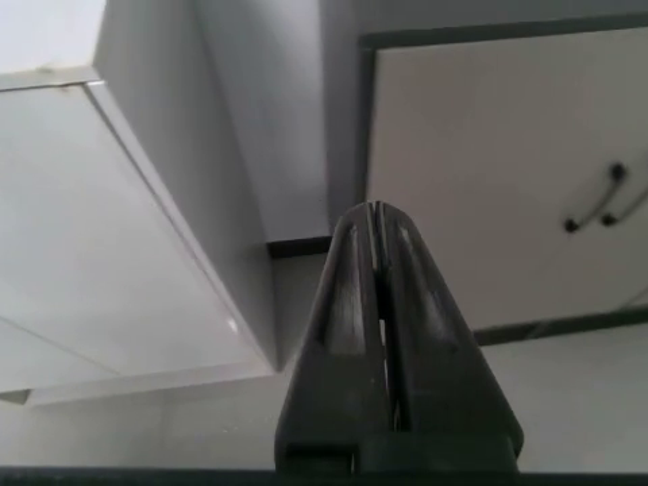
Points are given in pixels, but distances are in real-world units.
> Tell me the distance between pixel (x=512, y=384) and pixel (x=467, y=191). No need to be exact.
31in
> Which is farther out, pixel (x=467, y=191) or pixel (x=277, y=398)?
pixel (x=277, y=398)
> Estimate the camera's range to pixel (x=550, y=328). No need to be exact.
42in
> Could you estimate how far pixel (x=512, y=384) is from the camera? No need to be exact.
42in
